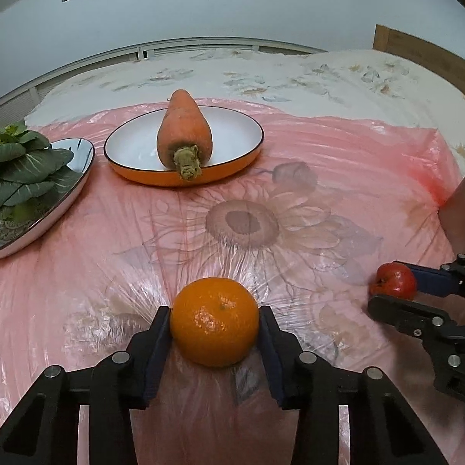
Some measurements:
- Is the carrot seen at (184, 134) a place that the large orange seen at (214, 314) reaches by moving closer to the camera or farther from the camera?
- Farther.
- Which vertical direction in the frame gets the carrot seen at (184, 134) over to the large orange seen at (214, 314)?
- Down.
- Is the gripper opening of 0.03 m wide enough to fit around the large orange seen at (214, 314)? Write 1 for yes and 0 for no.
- 0
